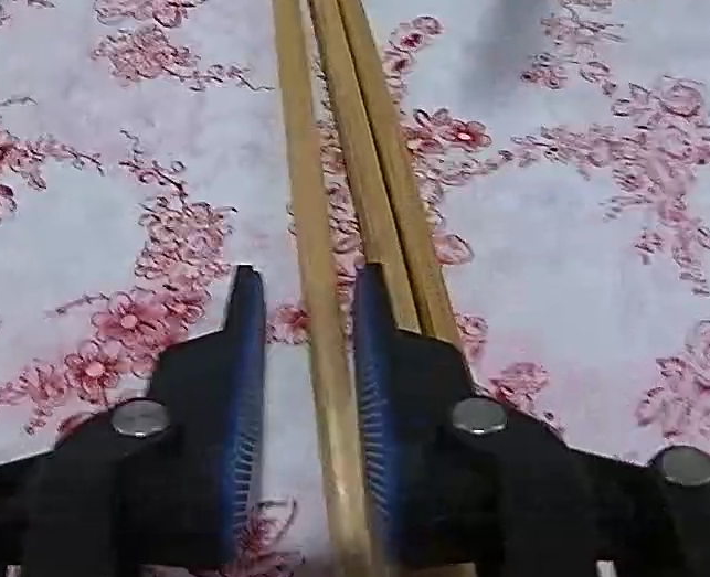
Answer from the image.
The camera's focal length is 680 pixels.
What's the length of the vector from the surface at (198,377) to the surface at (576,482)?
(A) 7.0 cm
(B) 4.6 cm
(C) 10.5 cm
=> (B)
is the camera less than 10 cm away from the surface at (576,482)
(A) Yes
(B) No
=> (A)
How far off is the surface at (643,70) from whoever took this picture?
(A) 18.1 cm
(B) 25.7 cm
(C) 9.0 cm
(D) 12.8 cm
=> (A)
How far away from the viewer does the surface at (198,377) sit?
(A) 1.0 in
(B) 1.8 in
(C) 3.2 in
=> (C)
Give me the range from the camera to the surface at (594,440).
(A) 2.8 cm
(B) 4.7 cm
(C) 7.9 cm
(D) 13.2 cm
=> (D)
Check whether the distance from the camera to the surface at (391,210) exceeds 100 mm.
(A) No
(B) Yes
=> (B)
